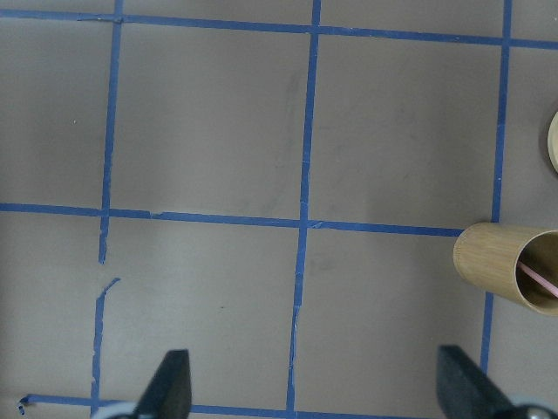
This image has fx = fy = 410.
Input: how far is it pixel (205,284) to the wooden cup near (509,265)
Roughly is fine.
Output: Approx. 33cm.
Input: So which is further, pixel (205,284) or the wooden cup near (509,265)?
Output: Pixel (205,284).
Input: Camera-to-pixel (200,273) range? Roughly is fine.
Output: Approx. 50cm.
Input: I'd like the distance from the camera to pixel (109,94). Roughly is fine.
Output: Approx. 50cm.
